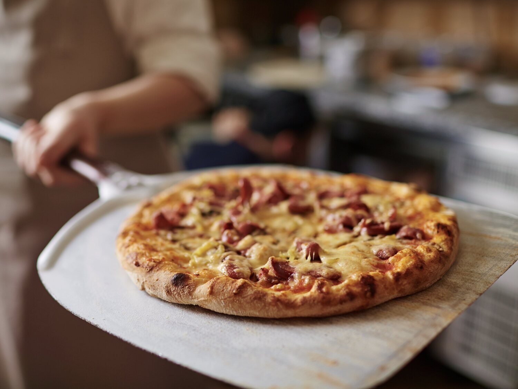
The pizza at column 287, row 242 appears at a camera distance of 75.1 centimetres.
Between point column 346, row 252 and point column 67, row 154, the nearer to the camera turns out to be point column 346, row 252.
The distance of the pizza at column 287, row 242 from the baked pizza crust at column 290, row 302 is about 10.9 centimetres.
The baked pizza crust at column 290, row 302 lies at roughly 65.1 centimetres from the camera.
